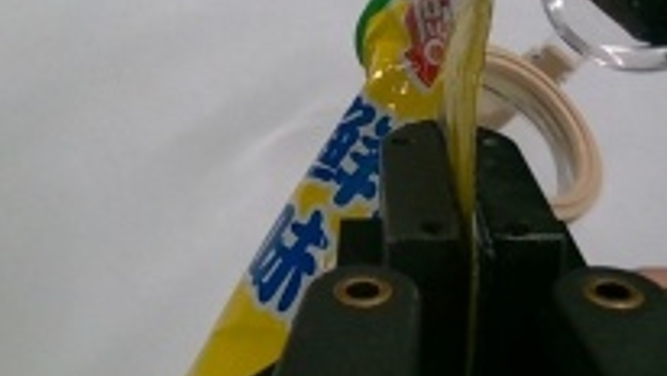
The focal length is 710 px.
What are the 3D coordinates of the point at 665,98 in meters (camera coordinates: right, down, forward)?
(0.244, -0.065, 0.500)

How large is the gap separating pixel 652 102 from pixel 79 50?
1.259ft

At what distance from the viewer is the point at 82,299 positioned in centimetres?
25.4

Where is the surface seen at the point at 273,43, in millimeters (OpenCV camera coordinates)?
(-30, -74, 359)

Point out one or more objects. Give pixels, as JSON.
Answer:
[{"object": "pouch", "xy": [351, 157]}]

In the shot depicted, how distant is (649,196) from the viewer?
0.432 metres

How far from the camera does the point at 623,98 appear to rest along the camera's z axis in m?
0.474

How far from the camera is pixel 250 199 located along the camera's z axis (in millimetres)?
306

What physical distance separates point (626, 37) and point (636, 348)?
9.43 inches

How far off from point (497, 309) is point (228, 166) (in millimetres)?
239

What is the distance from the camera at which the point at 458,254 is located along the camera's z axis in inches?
3.30

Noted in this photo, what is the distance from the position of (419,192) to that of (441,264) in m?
0.013

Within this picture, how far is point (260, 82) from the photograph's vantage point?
342mm

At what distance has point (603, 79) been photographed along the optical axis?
0.476 m

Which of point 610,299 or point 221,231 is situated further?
point 221,231

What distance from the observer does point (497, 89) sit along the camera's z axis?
11.23 inches

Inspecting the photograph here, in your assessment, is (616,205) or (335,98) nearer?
(335,98)

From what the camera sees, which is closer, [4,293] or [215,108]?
[4,293]
